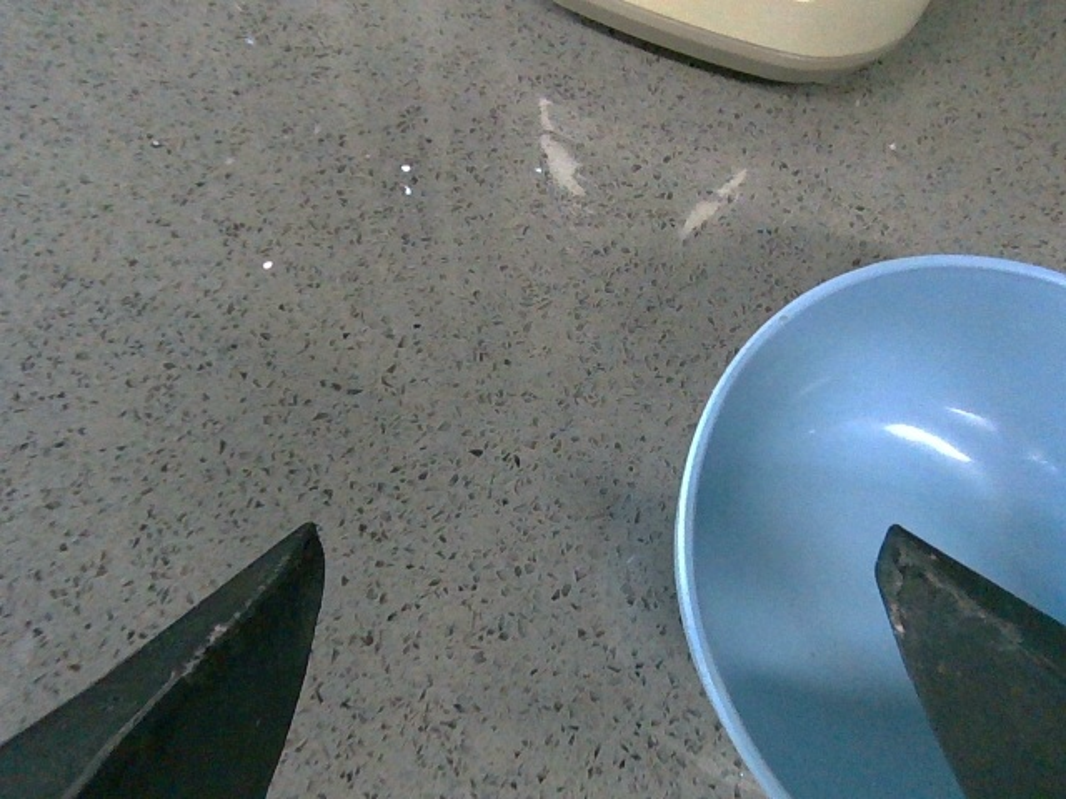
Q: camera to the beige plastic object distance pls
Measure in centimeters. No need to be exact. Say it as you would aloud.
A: Twenty centimetres.
